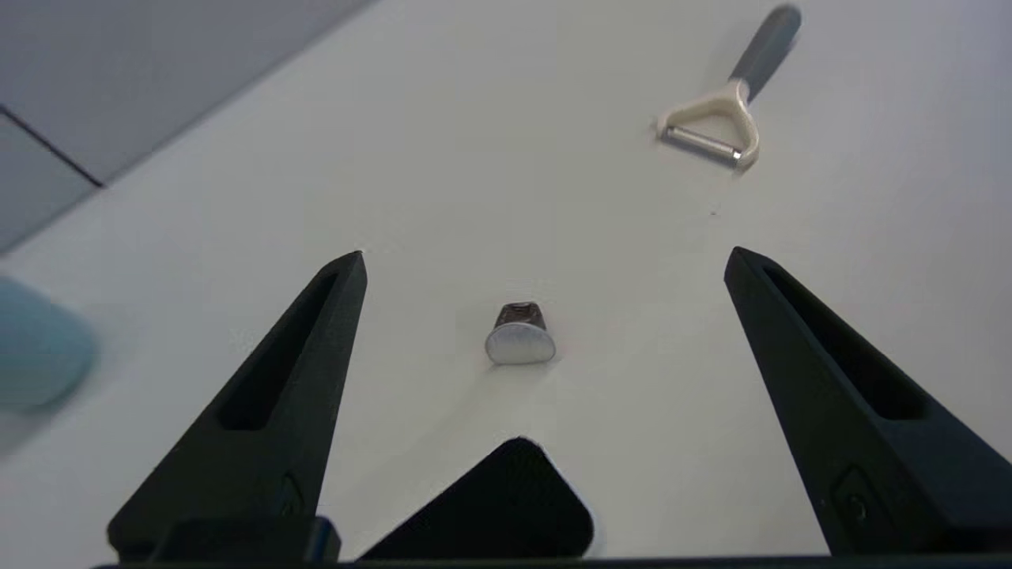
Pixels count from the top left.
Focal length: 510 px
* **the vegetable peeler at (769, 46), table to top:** 2.2 centimetres
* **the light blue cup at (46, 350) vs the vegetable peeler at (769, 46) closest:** The light blue cup
